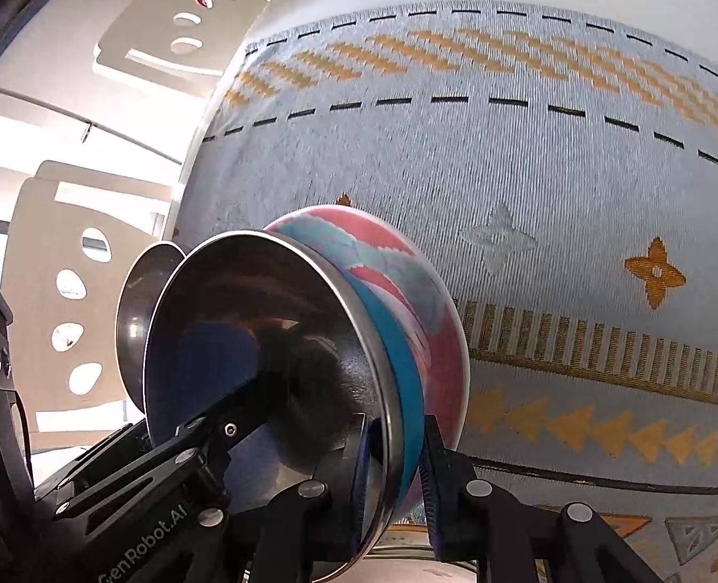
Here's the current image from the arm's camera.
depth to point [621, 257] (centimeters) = 14.2
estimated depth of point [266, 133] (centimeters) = 26.2
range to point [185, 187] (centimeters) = 30.8
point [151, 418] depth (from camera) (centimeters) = 13.6
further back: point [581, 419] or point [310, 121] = point [310, 121]
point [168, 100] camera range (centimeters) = 36.8
